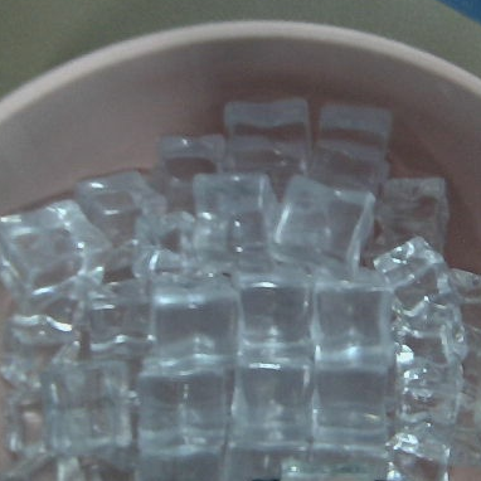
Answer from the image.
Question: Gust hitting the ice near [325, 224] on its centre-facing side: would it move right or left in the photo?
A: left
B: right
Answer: B: right

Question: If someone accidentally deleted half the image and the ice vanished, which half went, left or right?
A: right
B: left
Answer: A: right

